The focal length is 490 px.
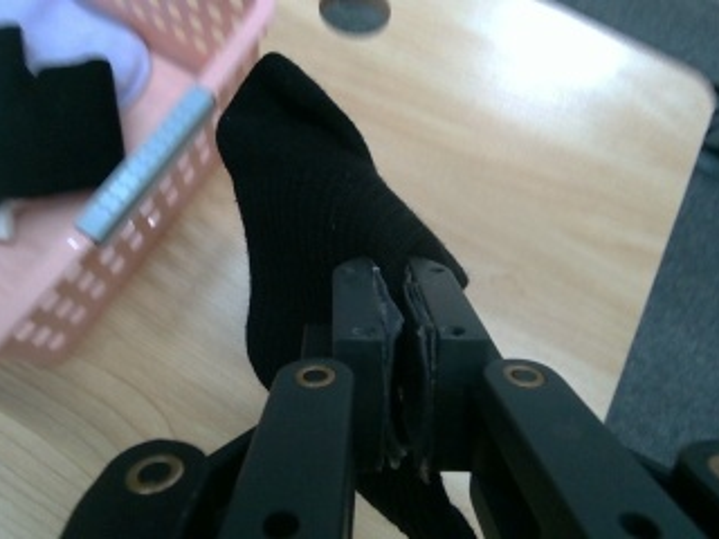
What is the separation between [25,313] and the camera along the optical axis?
17.1cm

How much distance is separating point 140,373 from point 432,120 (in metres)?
0.228

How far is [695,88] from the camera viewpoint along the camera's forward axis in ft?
1.128

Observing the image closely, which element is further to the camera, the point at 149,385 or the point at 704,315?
the point at 704,315

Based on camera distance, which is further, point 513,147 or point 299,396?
point 513,147

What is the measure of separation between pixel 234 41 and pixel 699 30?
136.0 centimetres

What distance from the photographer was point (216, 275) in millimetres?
268

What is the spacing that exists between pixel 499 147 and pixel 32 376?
0.971 ft

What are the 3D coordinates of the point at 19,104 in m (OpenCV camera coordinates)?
(-0.184, -0.090, 0.257)

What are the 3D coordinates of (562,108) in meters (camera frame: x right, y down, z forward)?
(0.135, -0.107, 0.326)

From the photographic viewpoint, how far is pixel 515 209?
300mm

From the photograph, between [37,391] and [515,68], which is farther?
[515,68]

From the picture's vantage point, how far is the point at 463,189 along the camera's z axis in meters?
0.301

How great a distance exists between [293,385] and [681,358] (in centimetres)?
108.8

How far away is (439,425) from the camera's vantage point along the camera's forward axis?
7.9 cm

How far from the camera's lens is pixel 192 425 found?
0.801ft

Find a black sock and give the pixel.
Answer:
(317,212)

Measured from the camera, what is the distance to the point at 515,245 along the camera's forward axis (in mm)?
293
